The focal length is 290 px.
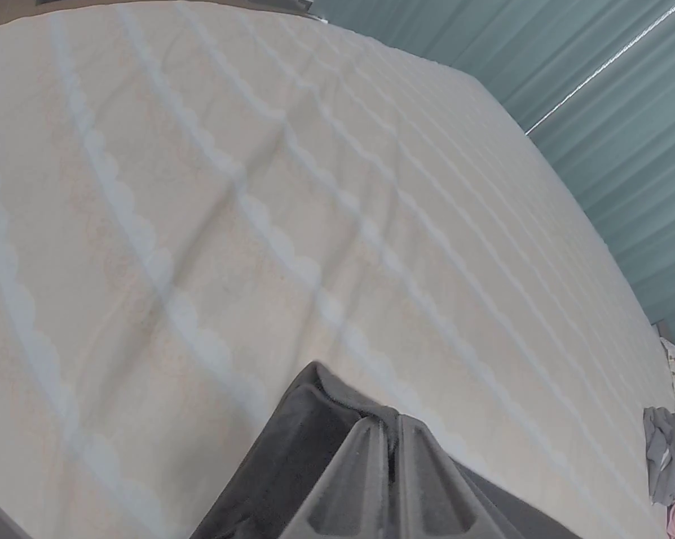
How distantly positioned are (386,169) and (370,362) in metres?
0.206

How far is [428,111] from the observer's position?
47.1 centimetres

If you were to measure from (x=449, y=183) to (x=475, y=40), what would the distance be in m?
1.381

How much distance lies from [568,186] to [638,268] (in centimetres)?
59.4

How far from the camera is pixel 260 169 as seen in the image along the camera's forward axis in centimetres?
22.0

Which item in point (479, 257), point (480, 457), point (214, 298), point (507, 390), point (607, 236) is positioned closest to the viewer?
point (214, 298)

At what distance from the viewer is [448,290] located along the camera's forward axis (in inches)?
10.22

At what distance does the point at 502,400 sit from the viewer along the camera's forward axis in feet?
0.737

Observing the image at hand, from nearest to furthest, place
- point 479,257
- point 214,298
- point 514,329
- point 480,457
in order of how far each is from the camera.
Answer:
point 214,298 → point 480,457 → point 514,329 → point 479,257

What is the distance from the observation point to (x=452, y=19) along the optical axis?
113.8 cm

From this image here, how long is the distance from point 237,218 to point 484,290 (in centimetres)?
24.8

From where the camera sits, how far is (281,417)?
0.471 ft

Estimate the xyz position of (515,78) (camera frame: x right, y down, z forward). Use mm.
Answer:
(812, -942, 1082)

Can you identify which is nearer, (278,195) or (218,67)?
(278,195)

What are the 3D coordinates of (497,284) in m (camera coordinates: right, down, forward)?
(0.184, 0.018, 0.306)

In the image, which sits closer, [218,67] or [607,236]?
[218,67]

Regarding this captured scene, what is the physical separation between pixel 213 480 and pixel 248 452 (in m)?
0.022

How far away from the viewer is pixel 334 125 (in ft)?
0.980

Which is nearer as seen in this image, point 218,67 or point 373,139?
point 218,67

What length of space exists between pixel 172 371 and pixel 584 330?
1.828 feet

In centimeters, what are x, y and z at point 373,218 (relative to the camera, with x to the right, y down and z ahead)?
(3.1, -4.5, 25.6)

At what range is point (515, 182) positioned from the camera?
20.88 inches

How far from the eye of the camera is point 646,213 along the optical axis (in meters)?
0.896
